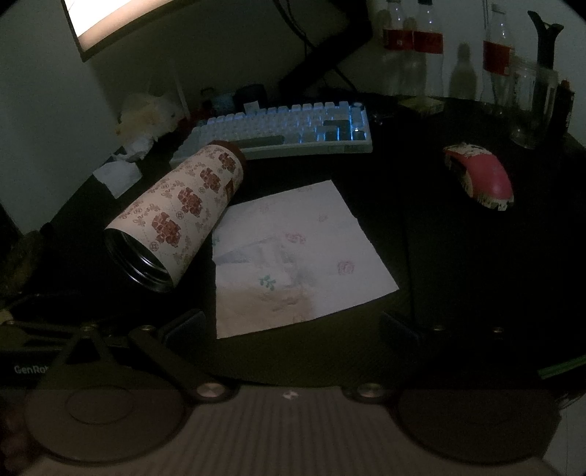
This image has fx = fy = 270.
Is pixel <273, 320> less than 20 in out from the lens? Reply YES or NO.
YES.
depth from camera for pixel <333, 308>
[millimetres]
Close to 215 mm.
